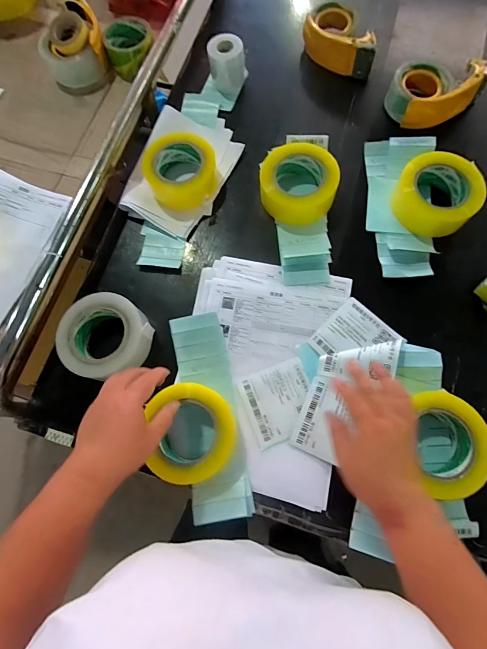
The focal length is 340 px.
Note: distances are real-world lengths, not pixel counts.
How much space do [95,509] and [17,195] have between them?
50.6 cm

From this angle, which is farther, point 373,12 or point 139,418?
point 373,12

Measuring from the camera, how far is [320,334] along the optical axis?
50.6 cm

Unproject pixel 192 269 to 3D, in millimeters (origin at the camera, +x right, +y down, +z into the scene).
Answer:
(-84, -90, 554)

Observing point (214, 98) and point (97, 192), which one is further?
point (214, 98)

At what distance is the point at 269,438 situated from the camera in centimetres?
47.3

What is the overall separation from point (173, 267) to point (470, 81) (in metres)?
0.577

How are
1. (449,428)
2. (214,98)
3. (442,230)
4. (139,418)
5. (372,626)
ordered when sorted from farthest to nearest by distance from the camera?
1. (214,98)
2. (442,230)
3. (449,428)
4. (139,418)
5. (372,626)

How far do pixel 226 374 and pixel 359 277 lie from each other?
0.257 meters

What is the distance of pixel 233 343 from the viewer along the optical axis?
1.681 feet

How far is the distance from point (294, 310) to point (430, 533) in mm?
313

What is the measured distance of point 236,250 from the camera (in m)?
0.562

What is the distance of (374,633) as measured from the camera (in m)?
0.219

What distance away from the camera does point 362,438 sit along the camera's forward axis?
35.6cm

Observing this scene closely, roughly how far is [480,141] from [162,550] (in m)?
0.770

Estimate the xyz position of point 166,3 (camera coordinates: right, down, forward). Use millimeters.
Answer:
(-149, -626, 663)

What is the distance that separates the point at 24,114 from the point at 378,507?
0.816 m

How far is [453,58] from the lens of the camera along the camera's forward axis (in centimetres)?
64.4

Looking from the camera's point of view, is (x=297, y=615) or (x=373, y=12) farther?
(x=373, y=12)

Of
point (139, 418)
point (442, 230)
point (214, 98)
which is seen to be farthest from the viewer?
point (214, 98)

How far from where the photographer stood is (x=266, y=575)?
0.267m

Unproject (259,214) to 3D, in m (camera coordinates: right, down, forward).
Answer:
(0.028, -0.188, 0.581)

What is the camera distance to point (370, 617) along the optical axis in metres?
0.231
